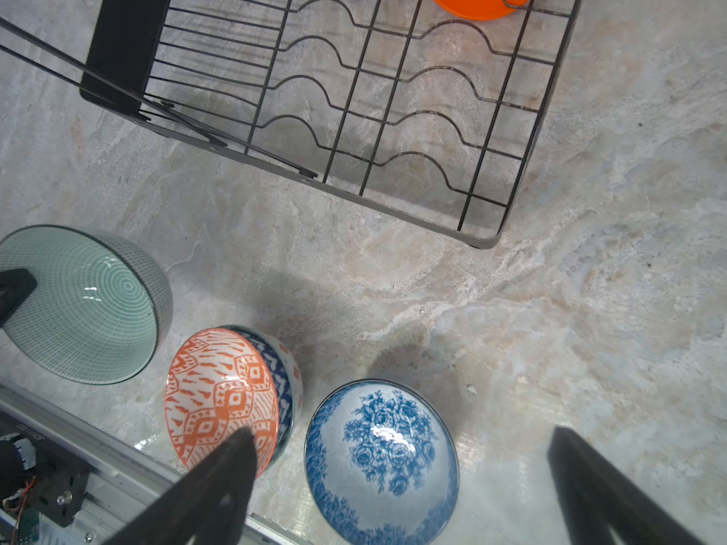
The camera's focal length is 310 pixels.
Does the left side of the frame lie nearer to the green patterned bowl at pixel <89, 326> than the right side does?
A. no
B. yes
B
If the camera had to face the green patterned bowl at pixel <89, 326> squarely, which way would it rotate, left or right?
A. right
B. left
B
